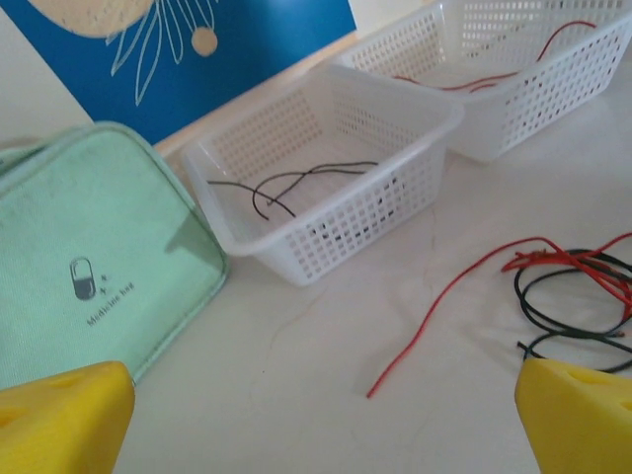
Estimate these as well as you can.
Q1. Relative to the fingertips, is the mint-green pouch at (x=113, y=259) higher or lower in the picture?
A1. Higher

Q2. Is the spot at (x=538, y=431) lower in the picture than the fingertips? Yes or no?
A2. Yes

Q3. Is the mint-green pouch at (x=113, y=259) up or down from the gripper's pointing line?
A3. Down

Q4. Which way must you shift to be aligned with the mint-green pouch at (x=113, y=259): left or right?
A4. left

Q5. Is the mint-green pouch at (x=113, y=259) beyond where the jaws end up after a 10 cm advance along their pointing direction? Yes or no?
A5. Yes

